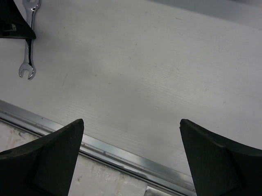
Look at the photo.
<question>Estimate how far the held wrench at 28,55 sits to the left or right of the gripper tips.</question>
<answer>left by 21.2 centimeters</answer>
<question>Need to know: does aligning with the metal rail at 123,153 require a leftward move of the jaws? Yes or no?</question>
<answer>yes</answer>
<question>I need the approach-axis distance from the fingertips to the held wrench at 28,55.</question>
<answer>20.7 centimeters</answer>
